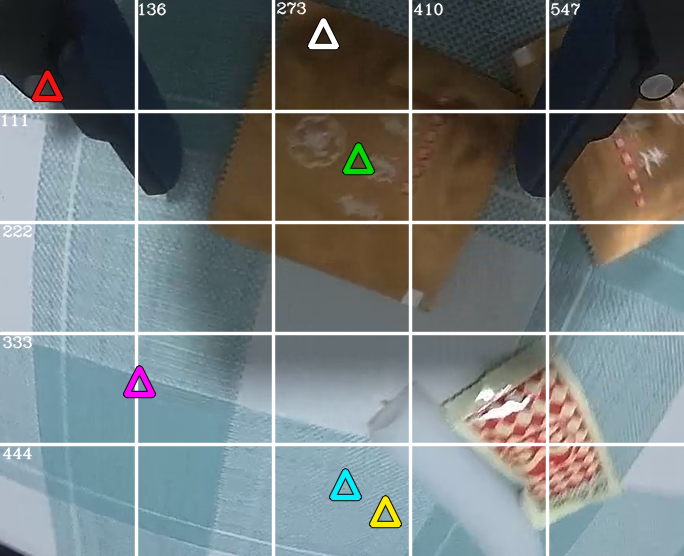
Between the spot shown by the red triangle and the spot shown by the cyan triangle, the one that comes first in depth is the spot shown by the red triangle.
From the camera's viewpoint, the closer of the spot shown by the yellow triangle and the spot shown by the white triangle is the spot shown by the white triangle.
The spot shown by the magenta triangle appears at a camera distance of 0.141 metres.
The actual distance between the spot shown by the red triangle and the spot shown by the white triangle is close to 0.064 metres.
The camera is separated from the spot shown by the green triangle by 0.116 metres.
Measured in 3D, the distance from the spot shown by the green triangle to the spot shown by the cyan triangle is 0.105 metres.
